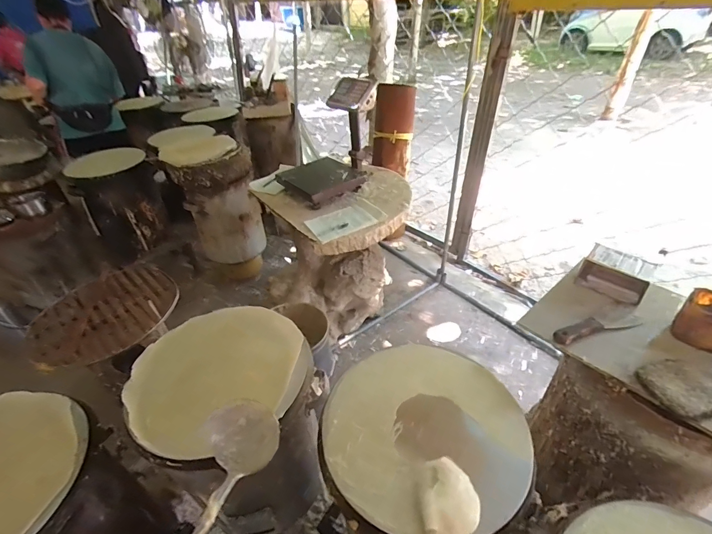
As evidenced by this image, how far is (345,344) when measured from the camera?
6.403ft

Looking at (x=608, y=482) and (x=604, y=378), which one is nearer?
(x=604, y=378)

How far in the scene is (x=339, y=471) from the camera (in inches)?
25.68

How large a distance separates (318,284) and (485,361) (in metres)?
0.92

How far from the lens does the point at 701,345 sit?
709 mm

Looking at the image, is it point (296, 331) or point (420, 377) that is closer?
point (420, 377)

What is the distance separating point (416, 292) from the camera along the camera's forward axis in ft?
7.46

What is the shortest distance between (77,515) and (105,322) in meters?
0.51

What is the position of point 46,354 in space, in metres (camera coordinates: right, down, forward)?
(-0.831, 0.235, 0.972)

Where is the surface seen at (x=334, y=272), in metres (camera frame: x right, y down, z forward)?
(-0.106, 0.028, 1.771)

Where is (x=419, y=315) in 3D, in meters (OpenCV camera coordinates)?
(0.376, 0.286, 2.154)

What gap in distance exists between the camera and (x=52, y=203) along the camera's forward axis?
2.08m

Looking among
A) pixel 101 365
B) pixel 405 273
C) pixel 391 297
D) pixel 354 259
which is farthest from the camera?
pixel 405 273

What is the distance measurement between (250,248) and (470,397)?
183.0cm

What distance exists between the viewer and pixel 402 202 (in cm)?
168.1

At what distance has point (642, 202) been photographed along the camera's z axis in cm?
211.4

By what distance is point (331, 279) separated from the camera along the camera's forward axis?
1771 mm

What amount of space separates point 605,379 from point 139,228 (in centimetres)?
245.6

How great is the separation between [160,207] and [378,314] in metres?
1.57

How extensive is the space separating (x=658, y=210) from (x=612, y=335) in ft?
6.08

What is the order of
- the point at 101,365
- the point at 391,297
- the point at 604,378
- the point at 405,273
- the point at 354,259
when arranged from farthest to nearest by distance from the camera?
the point at 405,273
the point at 391,297
the point at 354,259
the point at 101,365
the point at 604,378

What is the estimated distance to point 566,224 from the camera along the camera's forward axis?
2376 millimetres

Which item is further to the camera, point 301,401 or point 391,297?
point 391,297
